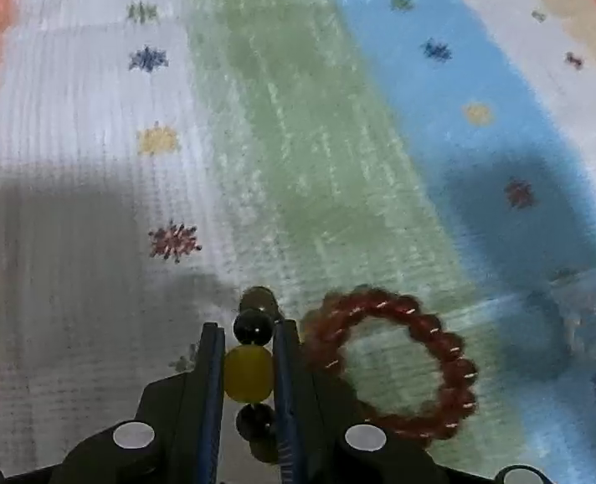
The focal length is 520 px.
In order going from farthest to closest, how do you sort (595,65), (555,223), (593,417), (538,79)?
(595,65) → (538,79) → (555,223) → (593,417)

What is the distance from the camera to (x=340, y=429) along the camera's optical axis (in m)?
0.08

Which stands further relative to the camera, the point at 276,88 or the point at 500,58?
the point at 500,58

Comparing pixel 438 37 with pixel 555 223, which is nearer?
pixel 555 223

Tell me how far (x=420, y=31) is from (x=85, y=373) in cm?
30.4

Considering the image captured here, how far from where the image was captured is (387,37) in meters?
0.33

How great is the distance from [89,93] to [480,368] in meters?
0.24

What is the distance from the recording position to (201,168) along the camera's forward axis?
0.24 metres

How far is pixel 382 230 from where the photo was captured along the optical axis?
9.66 inches

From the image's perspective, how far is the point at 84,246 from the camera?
0.691 feet

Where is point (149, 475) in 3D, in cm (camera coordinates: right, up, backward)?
(-2.1, -3.5, -6.9)

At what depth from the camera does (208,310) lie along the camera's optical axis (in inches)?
8.19

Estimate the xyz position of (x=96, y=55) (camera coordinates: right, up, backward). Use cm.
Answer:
(-11.6, 10.9, -27.0)

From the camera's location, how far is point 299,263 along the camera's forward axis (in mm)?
227

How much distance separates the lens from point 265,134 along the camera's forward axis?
0.26 metres

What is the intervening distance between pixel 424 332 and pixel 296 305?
58 millimetres

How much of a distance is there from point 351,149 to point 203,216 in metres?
0.09

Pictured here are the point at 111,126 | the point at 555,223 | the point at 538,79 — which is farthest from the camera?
the point at 538,79

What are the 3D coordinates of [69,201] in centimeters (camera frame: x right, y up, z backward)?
(-10.5, 1.8, -22.0)

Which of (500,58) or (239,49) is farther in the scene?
(500,58)

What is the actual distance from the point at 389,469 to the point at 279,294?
15.0 centimetres

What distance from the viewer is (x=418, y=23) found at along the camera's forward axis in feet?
1.12

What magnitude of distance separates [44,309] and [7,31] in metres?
0.20
